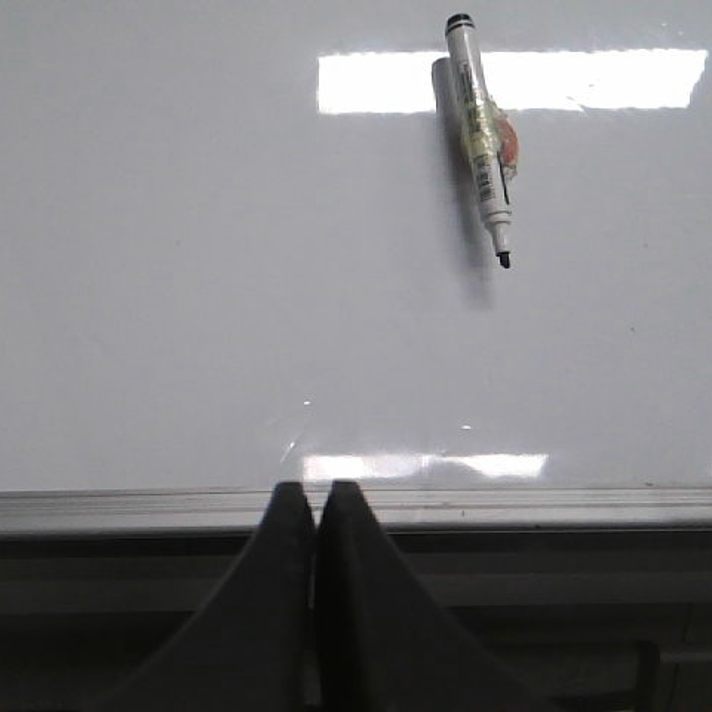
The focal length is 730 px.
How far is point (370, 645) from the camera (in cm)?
7.1
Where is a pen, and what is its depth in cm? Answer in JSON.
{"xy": [479, 111], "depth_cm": 36.3}
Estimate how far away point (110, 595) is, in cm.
34.4
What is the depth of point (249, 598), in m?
0.079
